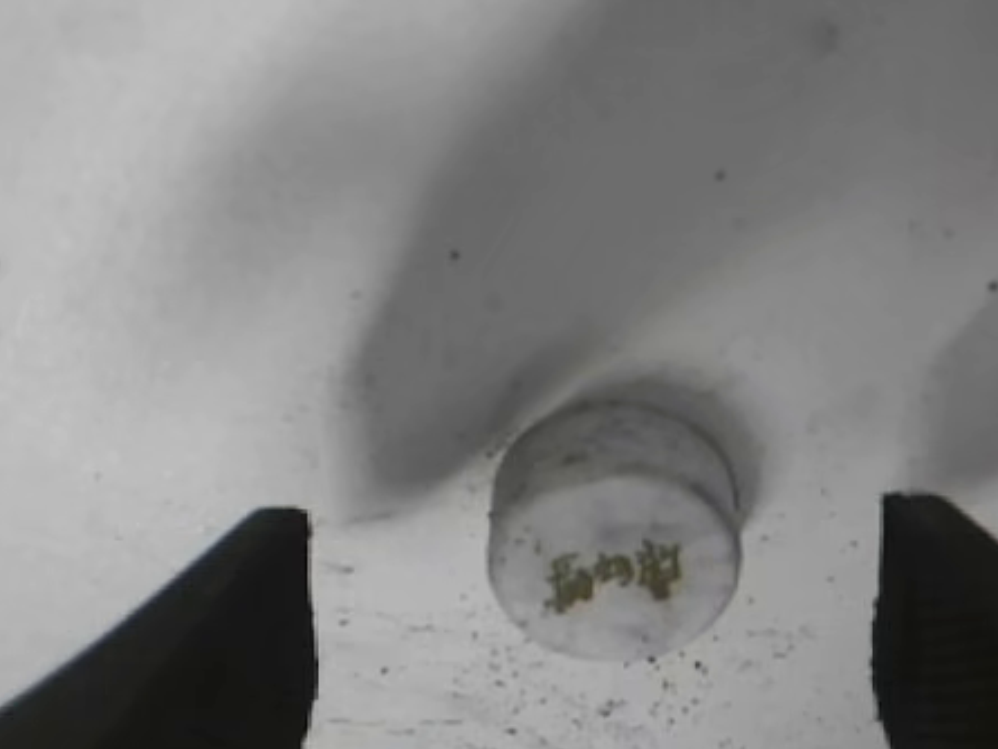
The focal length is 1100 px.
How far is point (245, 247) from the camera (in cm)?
11.4
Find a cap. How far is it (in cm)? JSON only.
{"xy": [613, 530], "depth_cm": 11.8}
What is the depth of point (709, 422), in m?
0.124
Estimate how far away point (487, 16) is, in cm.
10.1
